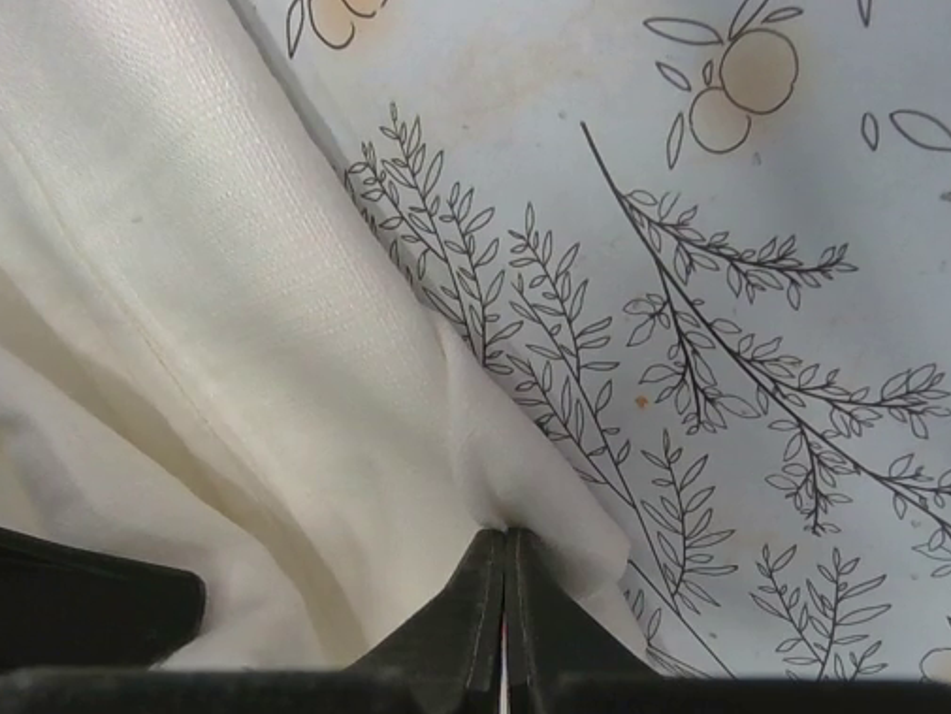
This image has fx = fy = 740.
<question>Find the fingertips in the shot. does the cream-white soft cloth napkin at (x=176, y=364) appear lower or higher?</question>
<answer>higher</answer>
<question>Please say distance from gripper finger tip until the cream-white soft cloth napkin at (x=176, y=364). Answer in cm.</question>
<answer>8.4 cm</answer>
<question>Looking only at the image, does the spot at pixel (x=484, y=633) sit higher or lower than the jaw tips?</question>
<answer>lower</answer>
